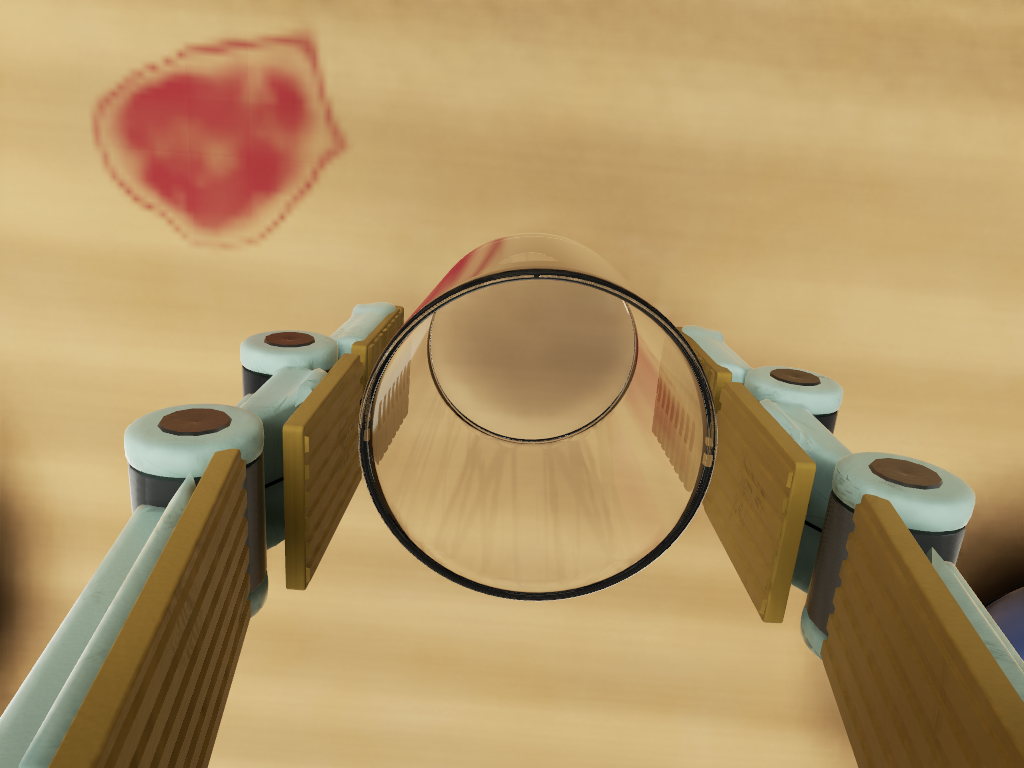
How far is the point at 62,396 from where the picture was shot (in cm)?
28.4

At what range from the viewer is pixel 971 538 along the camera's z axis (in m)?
0.30

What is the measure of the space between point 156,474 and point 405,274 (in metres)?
0.16

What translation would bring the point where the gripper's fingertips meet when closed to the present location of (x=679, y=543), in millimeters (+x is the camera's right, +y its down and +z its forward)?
(59, 58, 101)

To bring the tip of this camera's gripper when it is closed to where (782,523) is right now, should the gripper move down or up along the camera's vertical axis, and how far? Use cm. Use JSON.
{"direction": "down", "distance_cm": 2.1}

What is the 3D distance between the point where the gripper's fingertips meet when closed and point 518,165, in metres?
0.09

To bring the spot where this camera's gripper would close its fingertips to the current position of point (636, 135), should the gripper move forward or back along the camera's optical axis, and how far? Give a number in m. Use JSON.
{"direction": "forward", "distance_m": 0.053}

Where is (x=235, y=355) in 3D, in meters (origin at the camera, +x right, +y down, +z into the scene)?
(-0.099, -0.010, 0.278)

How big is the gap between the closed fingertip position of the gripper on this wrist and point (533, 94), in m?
0.11

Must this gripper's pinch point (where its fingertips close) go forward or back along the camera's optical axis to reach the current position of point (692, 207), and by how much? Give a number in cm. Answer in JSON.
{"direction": "forward", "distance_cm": 6.0}

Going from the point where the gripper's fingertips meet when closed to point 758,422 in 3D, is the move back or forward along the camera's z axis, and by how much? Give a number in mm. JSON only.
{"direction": "back", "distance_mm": 50}

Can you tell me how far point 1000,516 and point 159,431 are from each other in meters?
0.30

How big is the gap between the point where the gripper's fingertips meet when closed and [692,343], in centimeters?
4.3

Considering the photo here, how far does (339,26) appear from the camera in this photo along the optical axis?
0.799ft

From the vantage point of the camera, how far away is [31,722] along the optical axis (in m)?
0.08

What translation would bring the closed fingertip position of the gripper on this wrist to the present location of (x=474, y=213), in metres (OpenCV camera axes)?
(-0.019, -0.061, 0.061)

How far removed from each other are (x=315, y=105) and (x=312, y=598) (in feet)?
0.61

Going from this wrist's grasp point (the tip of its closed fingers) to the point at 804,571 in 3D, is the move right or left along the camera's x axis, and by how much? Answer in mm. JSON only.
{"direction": "right", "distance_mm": 49}

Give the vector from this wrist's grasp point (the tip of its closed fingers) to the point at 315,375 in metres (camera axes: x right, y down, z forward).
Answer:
(-0.045, -0.005, -0.045)

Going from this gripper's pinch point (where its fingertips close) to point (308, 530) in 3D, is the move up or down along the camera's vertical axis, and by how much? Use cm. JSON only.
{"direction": "down", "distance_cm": 2.2}
